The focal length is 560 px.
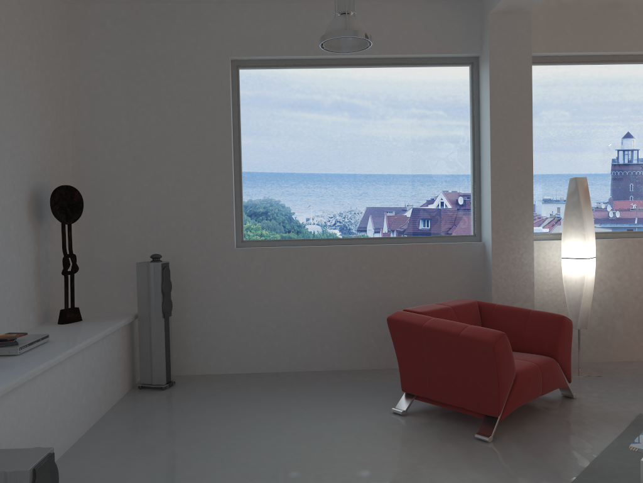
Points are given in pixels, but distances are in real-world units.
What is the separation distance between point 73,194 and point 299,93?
7.40 ft

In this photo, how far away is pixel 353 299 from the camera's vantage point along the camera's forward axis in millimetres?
5354

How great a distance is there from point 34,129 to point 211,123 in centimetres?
150

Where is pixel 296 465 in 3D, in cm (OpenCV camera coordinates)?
(-15, 132, 328)

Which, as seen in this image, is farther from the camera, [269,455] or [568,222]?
[568,222]

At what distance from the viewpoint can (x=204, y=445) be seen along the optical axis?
11.8 ft

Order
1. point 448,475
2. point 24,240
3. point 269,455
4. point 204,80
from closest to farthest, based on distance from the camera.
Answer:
point 448,475, point 269,455, point 24,240, point 204,80

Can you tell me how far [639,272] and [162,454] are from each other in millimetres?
4657

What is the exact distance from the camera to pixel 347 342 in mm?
5368

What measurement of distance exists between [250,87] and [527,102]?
103 inches

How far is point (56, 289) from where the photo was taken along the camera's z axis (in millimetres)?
4827

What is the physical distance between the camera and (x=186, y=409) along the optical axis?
14.2ft

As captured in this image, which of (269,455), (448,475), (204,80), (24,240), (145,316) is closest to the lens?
(448,475)

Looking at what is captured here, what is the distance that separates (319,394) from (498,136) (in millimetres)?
2823

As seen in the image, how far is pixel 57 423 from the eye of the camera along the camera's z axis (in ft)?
11.3

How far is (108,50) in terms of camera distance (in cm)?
520

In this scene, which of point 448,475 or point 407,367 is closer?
point 448,475

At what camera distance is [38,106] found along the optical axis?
4586 millimetres

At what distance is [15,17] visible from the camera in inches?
167

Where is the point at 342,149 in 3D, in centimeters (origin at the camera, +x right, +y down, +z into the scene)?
(21, -89, 543)

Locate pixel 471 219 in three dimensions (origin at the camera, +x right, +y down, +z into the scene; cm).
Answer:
(148, -21, 550)

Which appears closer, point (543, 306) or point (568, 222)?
point (568, 222)

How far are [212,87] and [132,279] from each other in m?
1.97
